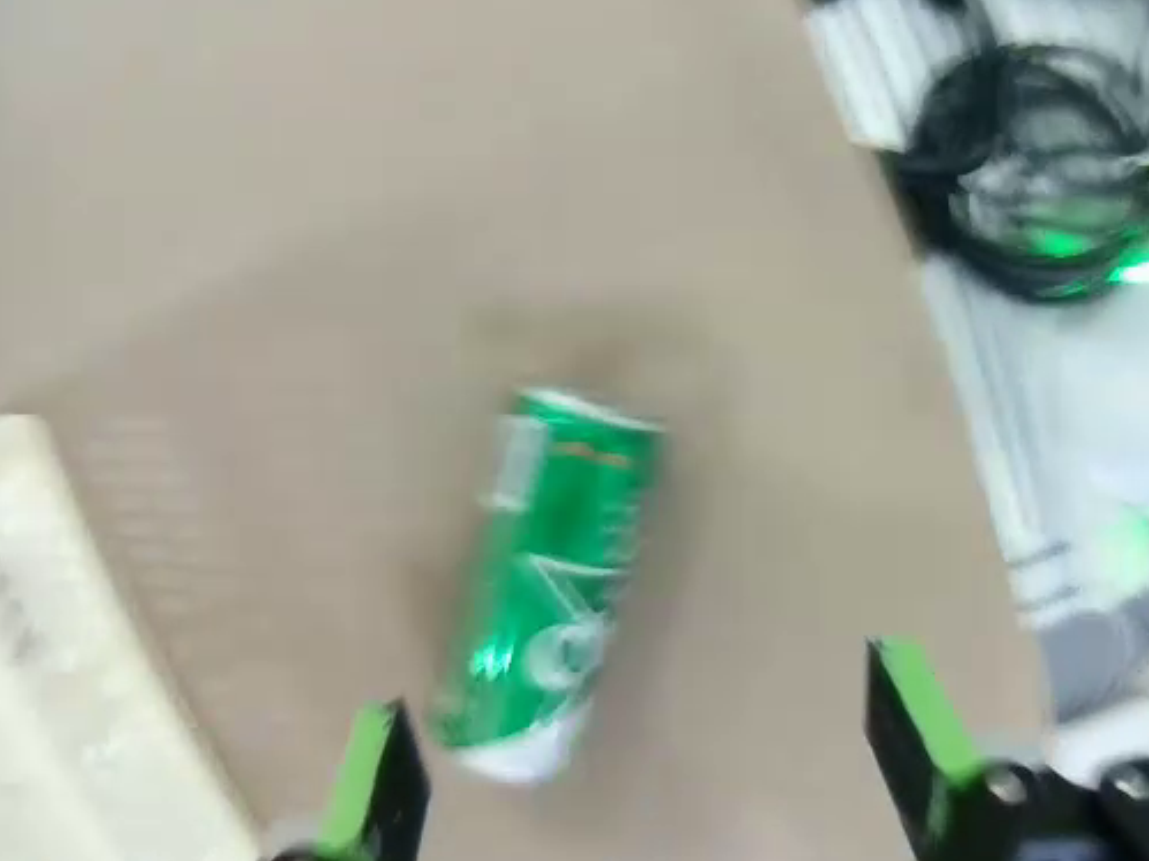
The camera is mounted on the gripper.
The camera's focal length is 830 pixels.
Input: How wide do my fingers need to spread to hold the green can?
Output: About 5 centimeters.
